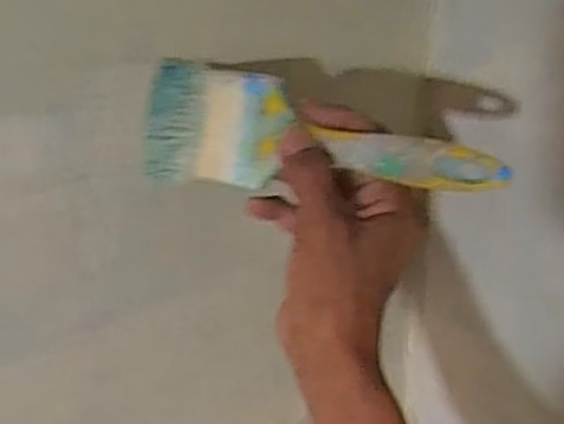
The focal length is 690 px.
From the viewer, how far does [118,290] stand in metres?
0.409

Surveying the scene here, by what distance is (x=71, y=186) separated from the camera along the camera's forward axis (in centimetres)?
35.8

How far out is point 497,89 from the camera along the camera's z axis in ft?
1.709

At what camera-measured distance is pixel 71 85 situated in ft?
1.114

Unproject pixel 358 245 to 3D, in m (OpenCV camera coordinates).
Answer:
(0.037, 0.016, 0.339)

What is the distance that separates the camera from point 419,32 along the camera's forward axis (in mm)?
534

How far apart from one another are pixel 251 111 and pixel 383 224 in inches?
3.76

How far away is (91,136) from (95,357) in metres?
0.138

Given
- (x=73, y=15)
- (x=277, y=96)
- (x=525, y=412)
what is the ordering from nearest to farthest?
(x=73, y=15), (x=277, y=96), (x=525, y=412)

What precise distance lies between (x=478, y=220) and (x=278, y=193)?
21.9cm

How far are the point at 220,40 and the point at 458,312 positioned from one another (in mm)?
332

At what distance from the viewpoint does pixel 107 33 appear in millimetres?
345

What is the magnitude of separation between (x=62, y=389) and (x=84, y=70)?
0.187 m

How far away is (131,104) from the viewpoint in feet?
1.209

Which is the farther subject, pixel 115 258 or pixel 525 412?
pixel 525 412

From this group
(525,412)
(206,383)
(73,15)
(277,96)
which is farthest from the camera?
(525,412)

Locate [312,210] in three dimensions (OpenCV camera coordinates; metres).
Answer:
(0.015, -0.001, 0.341)

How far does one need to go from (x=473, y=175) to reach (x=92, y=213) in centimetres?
20.0

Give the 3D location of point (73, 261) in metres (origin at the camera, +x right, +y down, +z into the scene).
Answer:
(-0.115, 0.027, 0.378)

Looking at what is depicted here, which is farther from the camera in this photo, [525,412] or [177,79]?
[525,412]

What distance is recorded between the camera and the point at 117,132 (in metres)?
0.367

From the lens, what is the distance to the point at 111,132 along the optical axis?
0.364 metres
